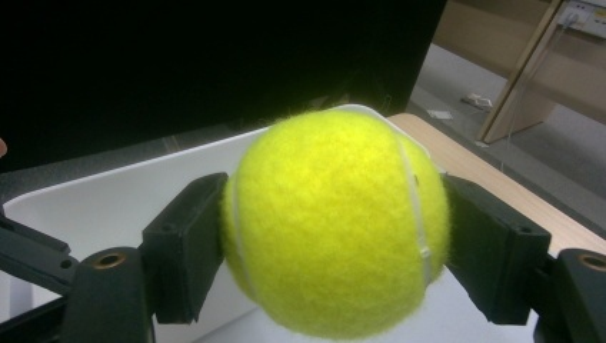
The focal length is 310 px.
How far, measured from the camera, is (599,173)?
1516 millimetres

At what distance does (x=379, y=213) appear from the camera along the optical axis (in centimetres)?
6.0

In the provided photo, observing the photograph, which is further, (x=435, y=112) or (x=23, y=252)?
(x=435, y=112)

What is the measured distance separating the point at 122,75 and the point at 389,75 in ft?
3.500

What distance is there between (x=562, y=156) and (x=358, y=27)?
125.9 cm

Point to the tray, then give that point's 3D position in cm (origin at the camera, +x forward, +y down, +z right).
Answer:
(92, 199), at (20.6, 1.9, -14.1)

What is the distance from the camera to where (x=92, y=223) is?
214 millimetres

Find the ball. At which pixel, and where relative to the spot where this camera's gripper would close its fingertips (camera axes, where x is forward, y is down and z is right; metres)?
[336,220], offset (-0.053, 0.003, -0.002)

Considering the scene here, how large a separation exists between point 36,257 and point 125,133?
1.302 metres

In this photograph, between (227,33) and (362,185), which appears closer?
(362,185)

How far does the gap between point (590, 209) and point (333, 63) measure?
1.299 m

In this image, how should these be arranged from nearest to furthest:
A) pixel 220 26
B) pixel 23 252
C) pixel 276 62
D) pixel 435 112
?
pixel 23 252
pixel 220 26
pixel 276 62
pixel 435 112

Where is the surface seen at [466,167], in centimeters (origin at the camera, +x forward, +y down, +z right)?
(42.6, -0.4, 22.6)

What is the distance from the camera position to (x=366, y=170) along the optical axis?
61 millimetres

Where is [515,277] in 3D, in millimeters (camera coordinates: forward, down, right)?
(69, 24, 48)

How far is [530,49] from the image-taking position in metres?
1.320

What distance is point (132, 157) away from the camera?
130.4cm

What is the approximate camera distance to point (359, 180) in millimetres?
61

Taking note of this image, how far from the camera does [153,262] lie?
0.179 feet
